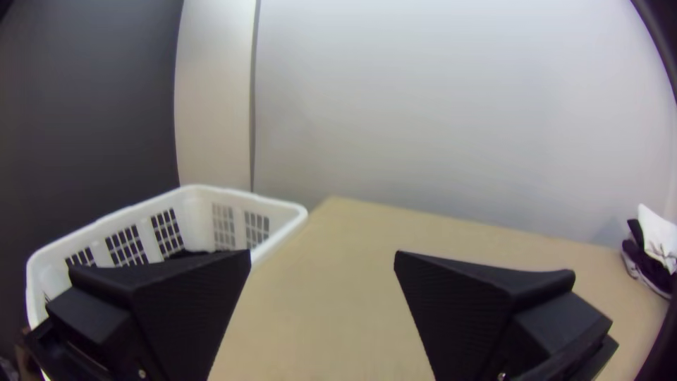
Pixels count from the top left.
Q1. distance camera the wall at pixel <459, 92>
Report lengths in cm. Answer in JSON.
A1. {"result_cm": 52.9}

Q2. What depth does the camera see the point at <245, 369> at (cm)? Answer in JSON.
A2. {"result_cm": 17.6}

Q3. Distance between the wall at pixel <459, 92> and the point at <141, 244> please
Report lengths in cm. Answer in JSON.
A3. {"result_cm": 91.6}

